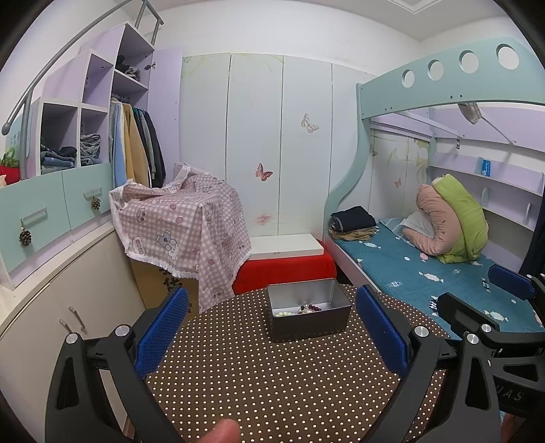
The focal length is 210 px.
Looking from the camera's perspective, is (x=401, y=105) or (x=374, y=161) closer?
(x=401, y=105)

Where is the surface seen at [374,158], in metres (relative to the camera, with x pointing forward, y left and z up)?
(1.592, -0.857, 0.599)

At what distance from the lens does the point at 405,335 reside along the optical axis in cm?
6.5

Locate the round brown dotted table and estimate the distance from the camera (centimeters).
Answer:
(272, 375), 27.5 centimeters

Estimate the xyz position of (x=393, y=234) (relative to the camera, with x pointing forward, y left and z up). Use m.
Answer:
(1.568, -0.998, -0.047)

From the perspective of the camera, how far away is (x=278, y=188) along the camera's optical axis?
5.230ft

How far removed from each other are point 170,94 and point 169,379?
64.14 inches

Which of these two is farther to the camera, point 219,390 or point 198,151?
point 198,151

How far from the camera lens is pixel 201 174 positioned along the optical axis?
1.370 metres

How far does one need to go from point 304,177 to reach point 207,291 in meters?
1.129

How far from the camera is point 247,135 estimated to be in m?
1.431

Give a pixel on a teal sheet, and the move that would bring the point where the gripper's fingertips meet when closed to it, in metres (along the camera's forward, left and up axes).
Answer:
[425, 273], offset (0.871, -0.907, -0.230)

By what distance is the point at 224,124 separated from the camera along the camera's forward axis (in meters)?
1.377

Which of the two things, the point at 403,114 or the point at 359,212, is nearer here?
the point at 403,114

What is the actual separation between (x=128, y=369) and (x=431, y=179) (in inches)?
93.25

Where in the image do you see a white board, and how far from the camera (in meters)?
(286,254), 1.426 meters

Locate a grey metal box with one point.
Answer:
(308, 312)

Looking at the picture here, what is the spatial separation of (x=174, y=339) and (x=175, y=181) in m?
1.204

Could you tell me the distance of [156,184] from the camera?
1212 mm

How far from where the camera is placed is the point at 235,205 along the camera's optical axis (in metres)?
1.349

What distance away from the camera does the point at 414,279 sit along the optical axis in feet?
3.159
